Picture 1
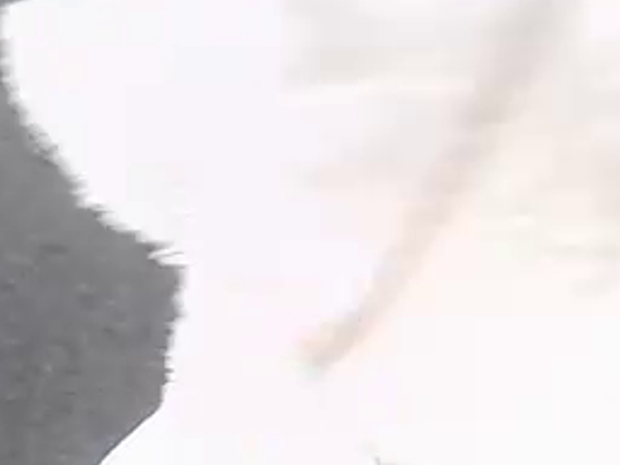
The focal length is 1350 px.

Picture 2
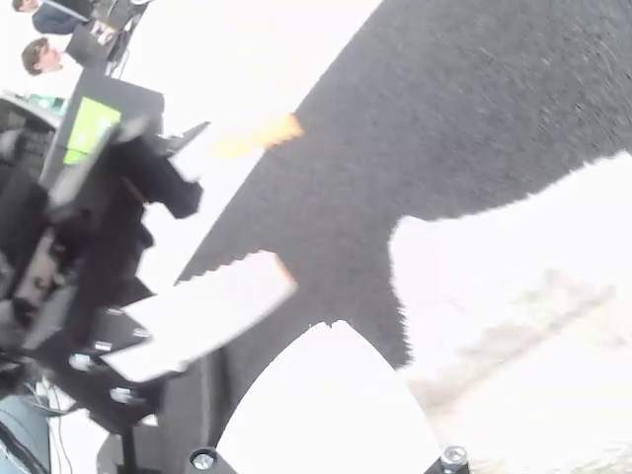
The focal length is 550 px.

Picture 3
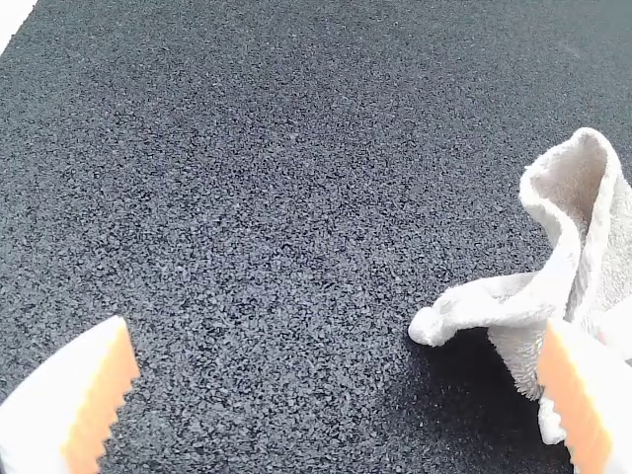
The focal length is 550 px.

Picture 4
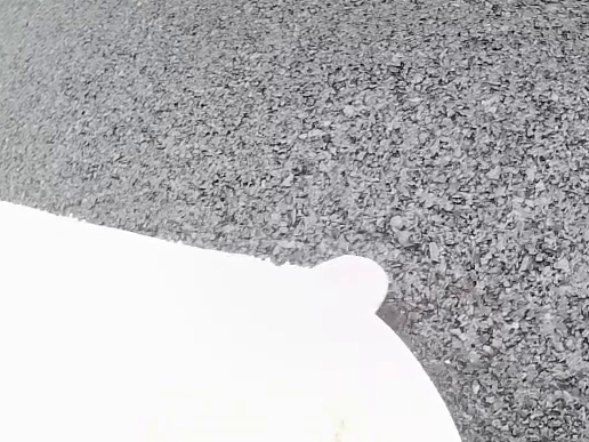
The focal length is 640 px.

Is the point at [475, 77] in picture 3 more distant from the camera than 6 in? Yep
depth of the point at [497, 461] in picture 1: ~5.3 in
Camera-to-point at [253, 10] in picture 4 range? ~6.6 in
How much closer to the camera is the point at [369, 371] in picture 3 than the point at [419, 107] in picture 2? 2.7 in
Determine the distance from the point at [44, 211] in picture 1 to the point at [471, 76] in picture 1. ~4.2 in
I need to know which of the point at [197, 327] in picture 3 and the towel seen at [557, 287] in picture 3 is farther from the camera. The point at [197, 327] in picture 3
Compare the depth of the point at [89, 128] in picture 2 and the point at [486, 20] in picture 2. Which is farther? The point at [89, 128] in picture 2
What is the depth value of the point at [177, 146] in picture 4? ~6.2 in
